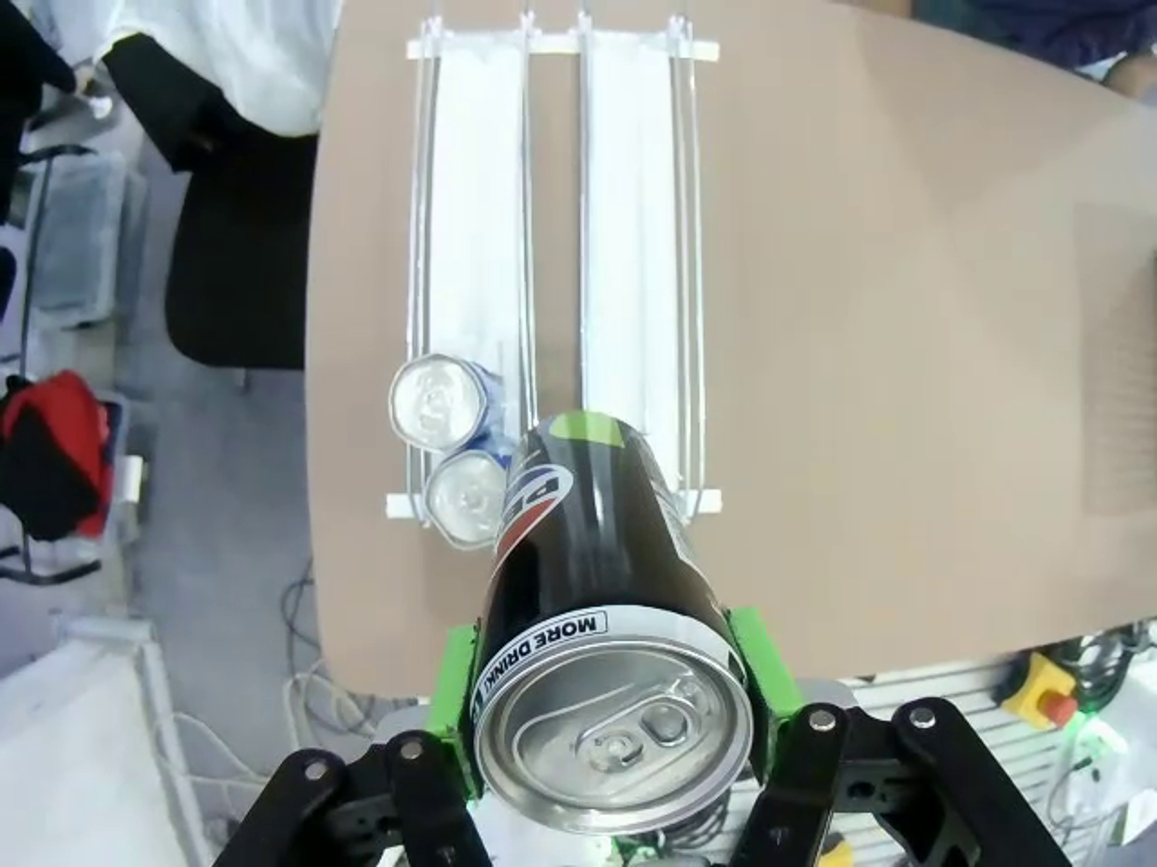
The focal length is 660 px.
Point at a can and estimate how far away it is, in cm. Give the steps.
Location: (443, 396)
Edges: (445, 354), (445, 450)
Span in pixels = 450 − 354 = 96 px
True span ≈ 5.0 cm
Distance from the camera = focal length × true span ÷ span in pixels = 660 × 5.0 ÷ 96 = 34.4 cm
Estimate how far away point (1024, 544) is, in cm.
50.3
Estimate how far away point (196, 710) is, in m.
1.38
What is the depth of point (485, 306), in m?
0.47
